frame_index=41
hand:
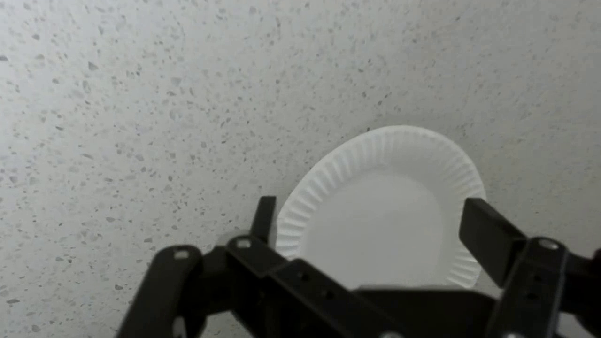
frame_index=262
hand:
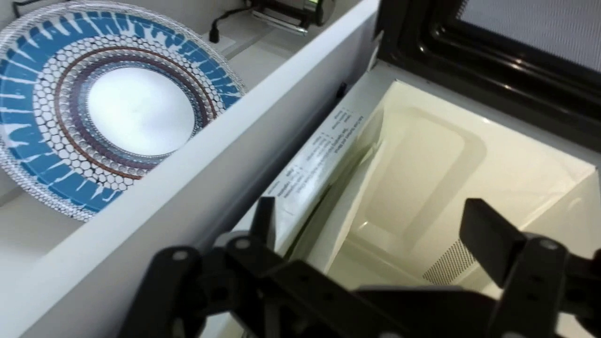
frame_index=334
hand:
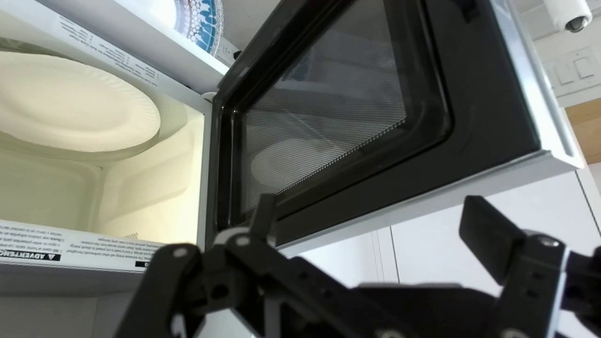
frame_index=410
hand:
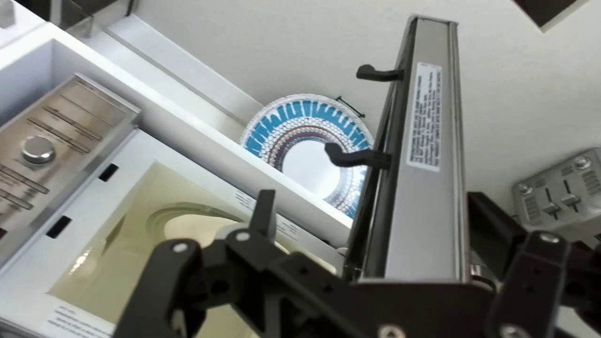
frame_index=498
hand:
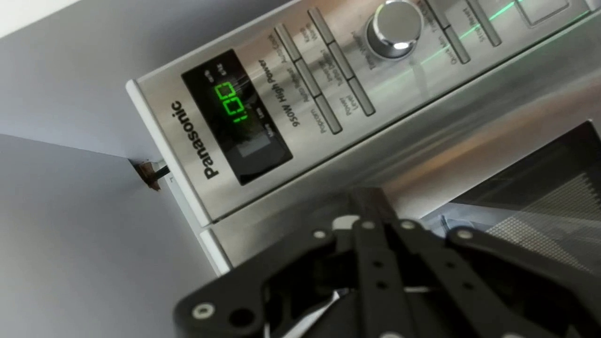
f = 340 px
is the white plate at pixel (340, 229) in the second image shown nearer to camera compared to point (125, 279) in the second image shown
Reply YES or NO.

NO

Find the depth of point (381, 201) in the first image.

289 millimetres

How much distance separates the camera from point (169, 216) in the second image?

170 millimetres

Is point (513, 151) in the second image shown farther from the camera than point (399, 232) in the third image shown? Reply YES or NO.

NO

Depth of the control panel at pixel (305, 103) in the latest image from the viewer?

180 millimetres

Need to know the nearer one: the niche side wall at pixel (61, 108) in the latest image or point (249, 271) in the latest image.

point (249, 271) in the latest image

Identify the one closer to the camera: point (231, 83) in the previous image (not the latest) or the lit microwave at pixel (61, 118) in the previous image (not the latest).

the lit microwave at pixel (61, 118) in the previous image (not the latest)

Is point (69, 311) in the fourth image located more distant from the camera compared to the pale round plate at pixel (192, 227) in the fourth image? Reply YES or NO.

NO

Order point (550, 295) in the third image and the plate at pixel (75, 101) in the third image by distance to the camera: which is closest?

point (550, 295) in the third image

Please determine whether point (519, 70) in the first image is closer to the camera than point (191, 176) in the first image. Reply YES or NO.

NO

